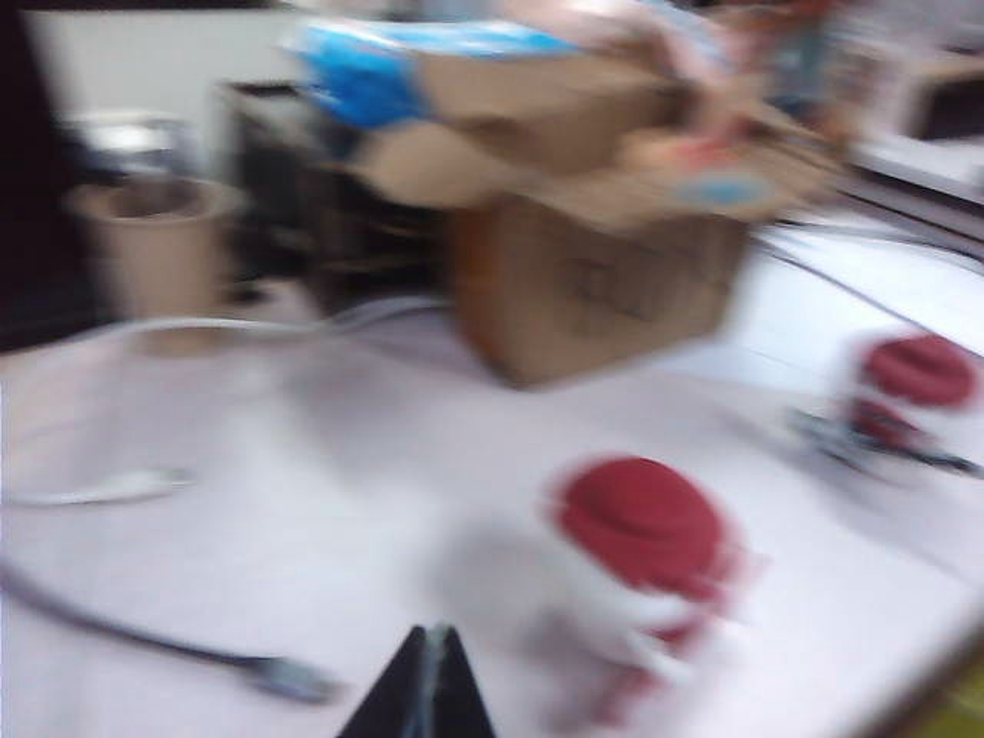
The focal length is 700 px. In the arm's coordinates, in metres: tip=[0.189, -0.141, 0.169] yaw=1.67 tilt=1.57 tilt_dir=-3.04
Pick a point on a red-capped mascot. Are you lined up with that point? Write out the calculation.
Red-capped mascot: at (638, 538)
Going straight down, the gripper lands: below the picture
Offset right in the picture ~ 0.056 m
Offset up in the picture ~ 0.113 m
Picture right, in the arm's axes = (cos(yaw), sin(yaw)) = (cos(1.67), sin(1.67)) = (-0.099, 0.995)
Picture up, in the arm's axes = (-sin(yaw), cos(yaw)) = (-0.995, -0.099)
Move = offset right * picture right + offset up * picture up = 0.056 * (-0.099, 0.995) + 0.113 * (-0.995, -0.099) = (-0.118, 0.045) m
New position = tip + move = (0.189, -0.141) + (-0.118, 0.045) = (0.071, -0.096) m
Distance to move = sqrt((-0.118)**2 + 0.045**2) = 0.126 m
Lined up (within 0.02 m)? 0.126 >= 0.02, so no
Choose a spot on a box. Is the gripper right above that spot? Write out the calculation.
Box: at (615, 294)
Going straight down, the gripper lands: below the picture
Offset right in the picture ~ 0.075 m
Offset up in the picture ~ 0.323 m
Picture right, in the arm's axes = (cos(yaw), sin(yaw)) = (cos(1.67), sin(1.67)) = (-0.099, 0.995)
Picture up, in the arm's axes = (-sin(yaw), cos(yaw)) = (-0.995, -0.099)
Move = offset right * picture right + offset up * picture up = 0.075 * (-0.099, 0.995) + 0.323 * (-0.995, -0.099) = (-0.329, 0.043) m
New position = tip + move = (0.189, -0.141) + (-0.329, 0.043) = (-0.140, -0.098) m
Distance to move = sqrt((-0.329)**2 + 0.043**2) = 0.332 m
Lined up (within 0.02 m)? 0.332 >= 0.02, so no
